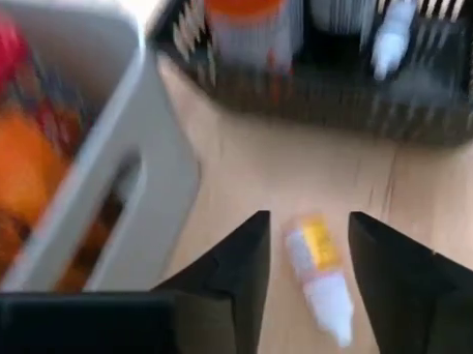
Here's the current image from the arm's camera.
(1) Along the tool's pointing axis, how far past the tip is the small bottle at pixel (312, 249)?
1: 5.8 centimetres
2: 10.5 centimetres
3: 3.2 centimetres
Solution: 3
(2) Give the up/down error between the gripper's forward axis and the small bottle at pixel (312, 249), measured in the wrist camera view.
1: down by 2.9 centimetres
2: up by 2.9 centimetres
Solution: 1
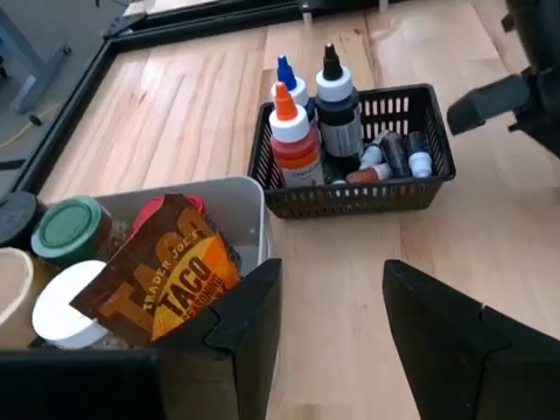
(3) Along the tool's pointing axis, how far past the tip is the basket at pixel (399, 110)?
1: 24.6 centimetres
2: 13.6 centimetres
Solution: 1
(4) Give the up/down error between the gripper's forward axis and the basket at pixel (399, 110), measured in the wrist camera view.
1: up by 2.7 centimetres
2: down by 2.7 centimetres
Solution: 1
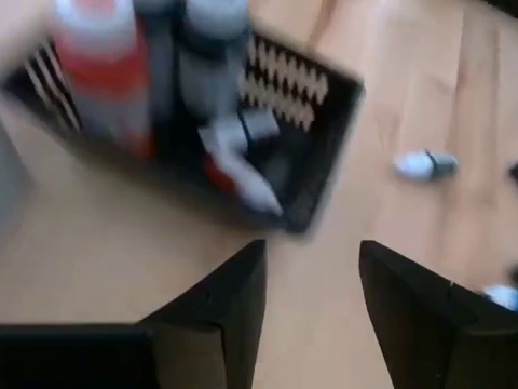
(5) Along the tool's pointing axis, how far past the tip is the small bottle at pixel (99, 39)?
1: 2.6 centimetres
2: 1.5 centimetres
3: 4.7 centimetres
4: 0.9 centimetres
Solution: 3
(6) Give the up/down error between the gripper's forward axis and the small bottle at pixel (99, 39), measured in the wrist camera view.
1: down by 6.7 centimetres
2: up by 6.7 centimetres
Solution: 2
